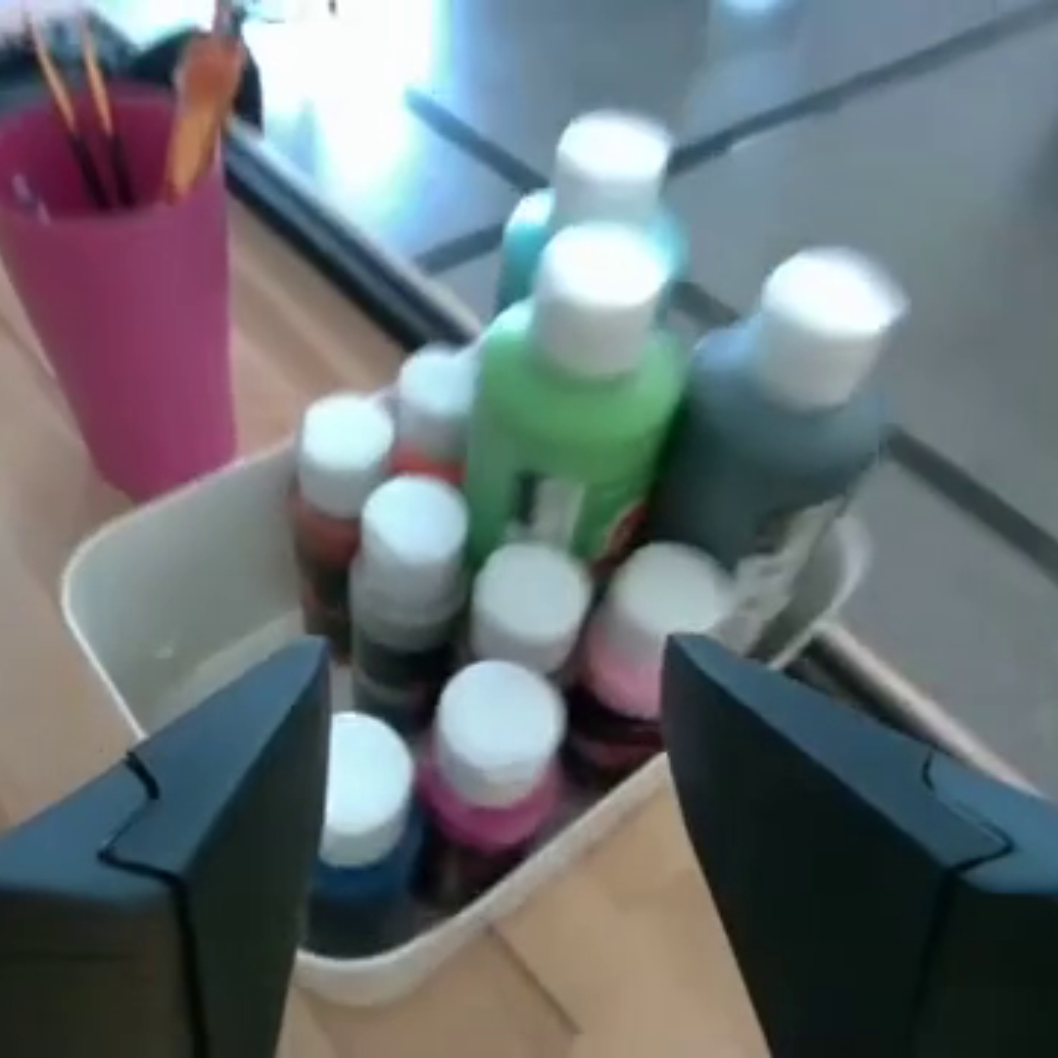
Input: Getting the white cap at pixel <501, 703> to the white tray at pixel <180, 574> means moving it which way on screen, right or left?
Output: left
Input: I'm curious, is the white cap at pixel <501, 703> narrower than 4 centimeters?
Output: yes
